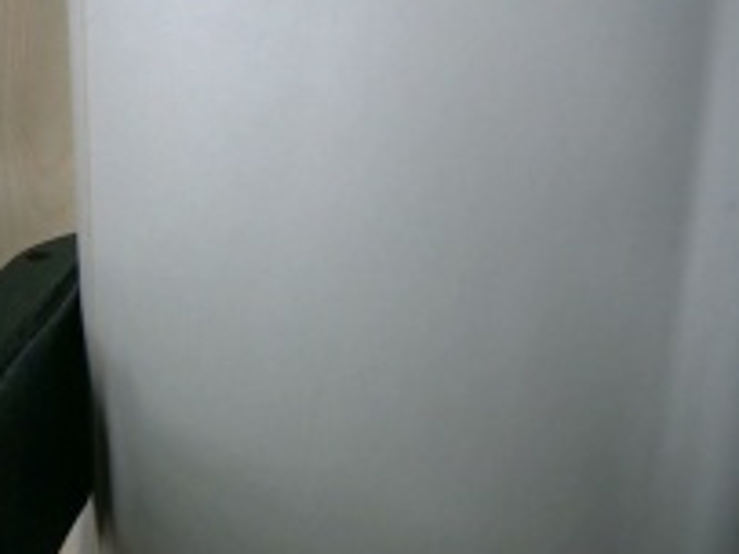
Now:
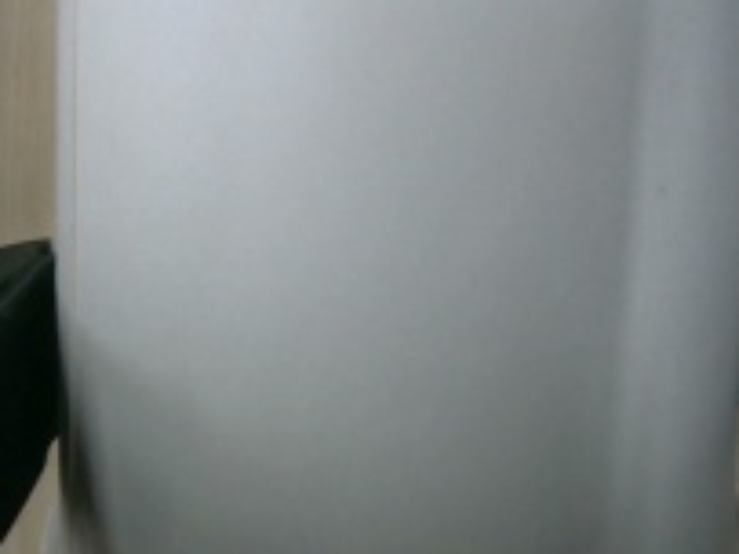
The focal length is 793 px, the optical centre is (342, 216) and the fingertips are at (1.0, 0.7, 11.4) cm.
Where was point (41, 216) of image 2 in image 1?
[32, 131]
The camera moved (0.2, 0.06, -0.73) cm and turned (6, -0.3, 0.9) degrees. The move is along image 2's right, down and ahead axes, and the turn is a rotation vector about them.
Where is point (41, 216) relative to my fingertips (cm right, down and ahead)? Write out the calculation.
Match in image 1: (32, 131)
Lens distortion: small
With the camera's turn undone = (32, 131) rotated by (-6, 0.3, -0.9) degrees = (38, 219)
Parallax in x = 38 - 41 = -3 px, too small to triangulate
Estimated depth ≈ 22.6 cm
Right of the camera = (x - centre x) × depth / focal length = (41 - 342) × 22.6 / 793 = -8.6 cm
Down from the camera = (y - centre y) × depth / focal length = (216 - 216) × 22.6 / 793 = 0.0 cm
From the fingertips = (right, down, depth) - fingertips = (-8.6, 0.0, 22.6) - (1.0, 0.7, 11.4) = (-9.6, -0.7, 11.2) cm
Between the fingers? no
